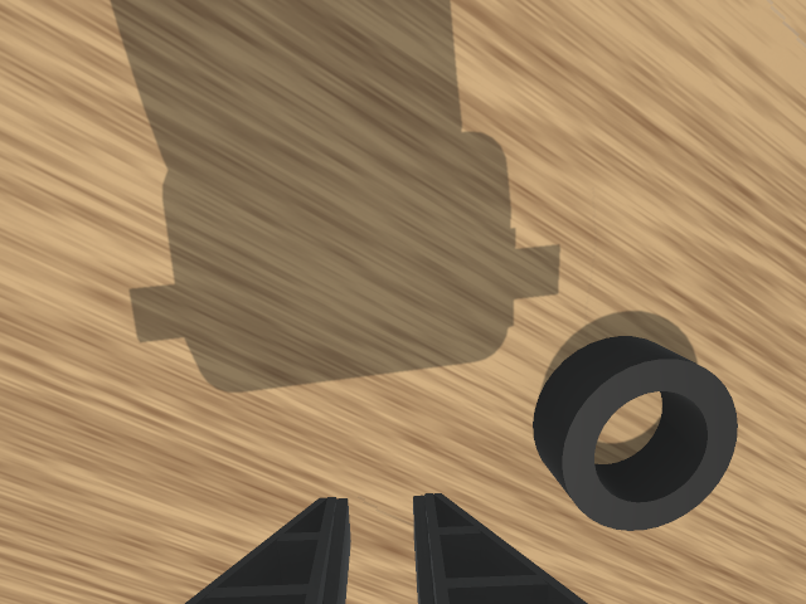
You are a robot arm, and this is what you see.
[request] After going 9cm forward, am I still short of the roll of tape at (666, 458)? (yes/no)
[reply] no
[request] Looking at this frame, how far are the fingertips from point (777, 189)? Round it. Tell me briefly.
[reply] Something like 14cm.
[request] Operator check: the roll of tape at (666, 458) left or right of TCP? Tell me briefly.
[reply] Easy: right.
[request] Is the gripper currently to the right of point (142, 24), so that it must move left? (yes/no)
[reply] yes
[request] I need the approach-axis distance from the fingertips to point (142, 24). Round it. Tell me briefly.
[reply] Point (142, 24) is 5cm ahead.
